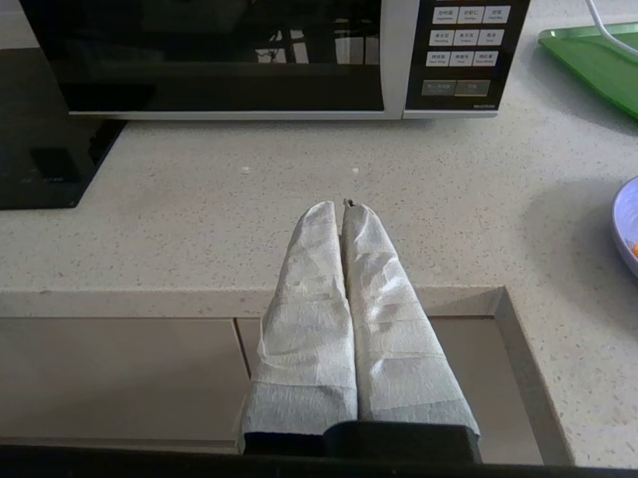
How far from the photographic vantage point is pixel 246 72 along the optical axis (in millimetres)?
439

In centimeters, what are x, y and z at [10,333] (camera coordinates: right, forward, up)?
(-29.2, 38.7, -9.0)

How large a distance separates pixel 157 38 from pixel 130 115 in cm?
10.1

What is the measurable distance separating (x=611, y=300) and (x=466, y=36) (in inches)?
10.00

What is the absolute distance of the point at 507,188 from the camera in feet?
1.38

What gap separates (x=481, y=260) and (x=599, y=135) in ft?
0.79

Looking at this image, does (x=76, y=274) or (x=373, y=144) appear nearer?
(x=76, y=274)

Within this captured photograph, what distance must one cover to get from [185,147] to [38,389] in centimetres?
31.7

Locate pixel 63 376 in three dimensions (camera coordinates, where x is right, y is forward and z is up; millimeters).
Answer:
(-267, 432, -144)

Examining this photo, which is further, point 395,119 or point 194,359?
point 395,119

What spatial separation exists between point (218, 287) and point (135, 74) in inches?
10.34

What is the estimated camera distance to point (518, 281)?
34.8cm

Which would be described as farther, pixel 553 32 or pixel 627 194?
pixel 553 32

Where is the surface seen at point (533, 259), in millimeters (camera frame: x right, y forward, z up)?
(177, 362, -17)

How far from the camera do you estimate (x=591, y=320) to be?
32.1 cm

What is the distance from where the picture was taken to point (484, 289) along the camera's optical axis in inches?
13.55

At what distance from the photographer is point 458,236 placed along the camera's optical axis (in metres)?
0.38

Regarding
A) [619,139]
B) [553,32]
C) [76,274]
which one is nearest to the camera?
[76,274]

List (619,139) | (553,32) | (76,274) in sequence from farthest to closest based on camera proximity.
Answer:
(553,32) > (619,139) > (76,274)

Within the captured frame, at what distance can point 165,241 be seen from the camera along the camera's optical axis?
0.39 metres

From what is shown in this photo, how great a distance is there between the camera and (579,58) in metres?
0.60

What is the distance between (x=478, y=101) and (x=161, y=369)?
41.3 centimetres

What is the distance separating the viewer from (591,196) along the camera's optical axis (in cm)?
41.0
